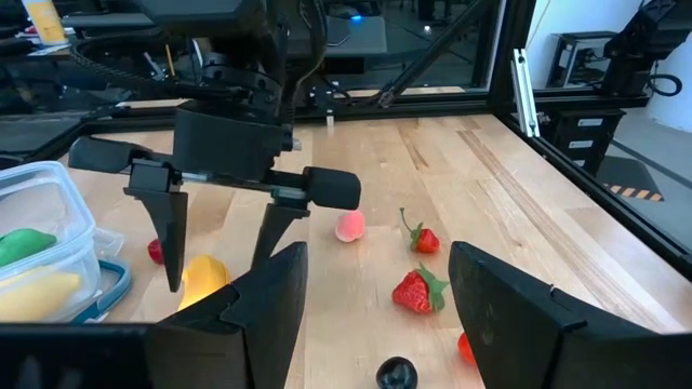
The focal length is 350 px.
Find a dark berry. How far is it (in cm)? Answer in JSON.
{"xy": [397, 374], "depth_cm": 21.5}
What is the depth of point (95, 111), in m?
0.64
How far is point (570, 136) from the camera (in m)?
0.66
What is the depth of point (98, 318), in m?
0.27
